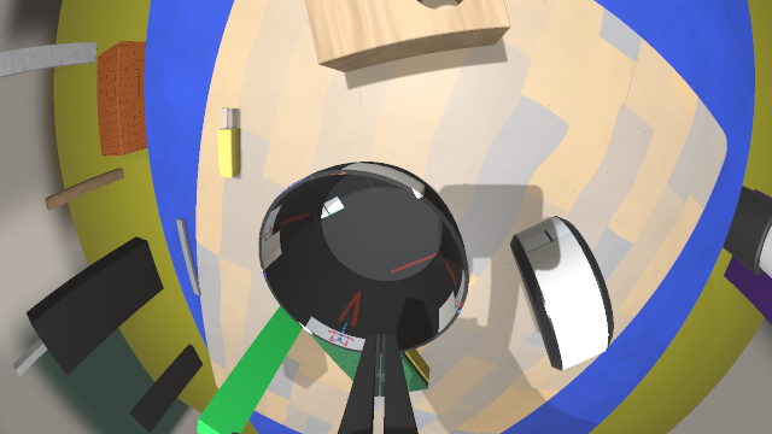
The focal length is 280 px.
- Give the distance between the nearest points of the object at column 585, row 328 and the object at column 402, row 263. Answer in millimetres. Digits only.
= 26
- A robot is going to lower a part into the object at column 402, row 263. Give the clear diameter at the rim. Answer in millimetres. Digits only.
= 102
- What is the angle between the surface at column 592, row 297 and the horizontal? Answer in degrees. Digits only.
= 33
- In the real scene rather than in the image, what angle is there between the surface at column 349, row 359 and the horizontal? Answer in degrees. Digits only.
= 0
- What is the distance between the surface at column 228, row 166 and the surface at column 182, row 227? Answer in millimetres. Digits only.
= 108
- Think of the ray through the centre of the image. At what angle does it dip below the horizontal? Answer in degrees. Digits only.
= 65
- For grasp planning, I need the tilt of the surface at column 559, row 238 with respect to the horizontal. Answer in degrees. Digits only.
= 79
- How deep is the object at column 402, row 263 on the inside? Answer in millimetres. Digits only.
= 59
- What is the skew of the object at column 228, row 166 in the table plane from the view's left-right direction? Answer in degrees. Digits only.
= 83
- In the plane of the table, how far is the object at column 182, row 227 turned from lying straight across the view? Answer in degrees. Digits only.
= 83
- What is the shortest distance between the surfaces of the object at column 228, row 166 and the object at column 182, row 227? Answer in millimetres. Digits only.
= 90
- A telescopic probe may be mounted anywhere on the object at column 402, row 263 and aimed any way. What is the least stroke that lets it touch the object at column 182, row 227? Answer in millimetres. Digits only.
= 150
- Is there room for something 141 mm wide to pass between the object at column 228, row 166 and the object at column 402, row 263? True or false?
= False
